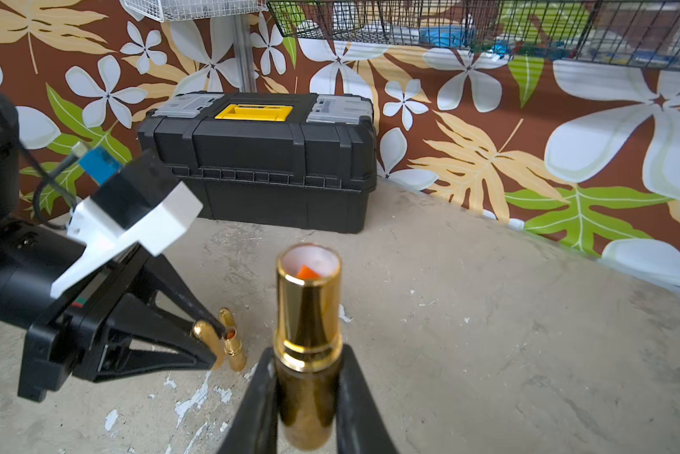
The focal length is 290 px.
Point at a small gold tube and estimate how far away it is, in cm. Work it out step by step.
Position in the image: (309, 334)
Endpoints: (273, 346), (341, 346)
Size in pixels = 341 - 273 = 68 px
Real size ≈ 1.8 cm
Depth = focal length * real size / size in pixels = 290 * 1.8 / 68 = 7.7 cm
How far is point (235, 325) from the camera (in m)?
0.38
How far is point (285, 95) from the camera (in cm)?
54.7
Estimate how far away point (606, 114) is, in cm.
40.4
